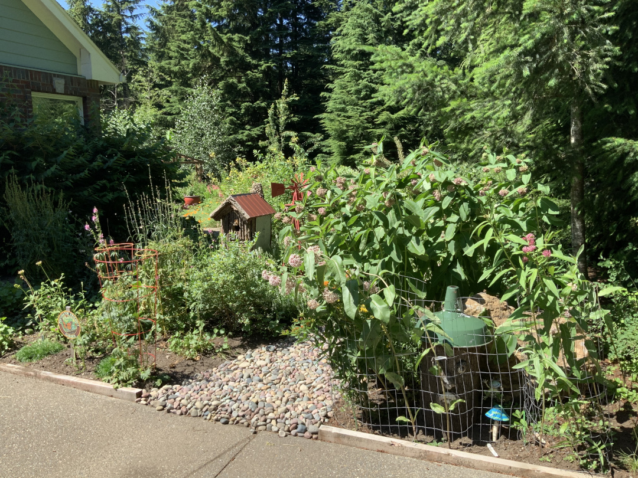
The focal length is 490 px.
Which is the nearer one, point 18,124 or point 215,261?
point 215,261

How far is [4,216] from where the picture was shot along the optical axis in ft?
21.3

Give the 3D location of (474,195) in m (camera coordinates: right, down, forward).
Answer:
(1.04, -0.29, 3.27)

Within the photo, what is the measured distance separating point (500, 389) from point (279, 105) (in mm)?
15210

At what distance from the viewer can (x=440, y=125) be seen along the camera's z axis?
6.82 m

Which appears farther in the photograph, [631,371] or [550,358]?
[631,371]

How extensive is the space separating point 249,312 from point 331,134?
592 inches

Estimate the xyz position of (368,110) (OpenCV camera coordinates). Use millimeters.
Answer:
(1879, -4837, 18297)

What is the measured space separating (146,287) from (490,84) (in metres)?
4.49

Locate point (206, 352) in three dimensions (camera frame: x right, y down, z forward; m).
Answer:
(-1.10, 1.11, 4.75)

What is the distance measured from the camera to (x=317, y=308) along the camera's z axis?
3.19m

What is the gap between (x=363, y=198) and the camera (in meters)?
3.24

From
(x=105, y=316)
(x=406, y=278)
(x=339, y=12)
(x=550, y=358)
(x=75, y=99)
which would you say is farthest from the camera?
(x=339, y=12)

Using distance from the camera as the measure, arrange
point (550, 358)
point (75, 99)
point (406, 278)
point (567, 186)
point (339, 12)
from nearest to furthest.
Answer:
point (550, 358) < point (406, 278) < point (567, 186) < point (75, 99) < point (339, 12)

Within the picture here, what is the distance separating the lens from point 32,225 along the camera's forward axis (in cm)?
602

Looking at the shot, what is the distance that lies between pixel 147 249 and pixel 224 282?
81cm

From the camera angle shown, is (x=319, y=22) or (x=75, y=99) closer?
(x=75, y=99)

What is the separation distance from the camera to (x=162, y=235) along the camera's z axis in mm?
5707

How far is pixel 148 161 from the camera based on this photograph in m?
8.16

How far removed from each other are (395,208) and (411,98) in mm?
3870

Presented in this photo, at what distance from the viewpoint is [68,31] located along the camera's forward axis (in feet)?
30.4

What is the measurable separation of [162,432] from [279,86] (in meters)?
23.2

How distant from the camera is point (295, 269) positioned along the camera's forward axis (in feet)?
11.2
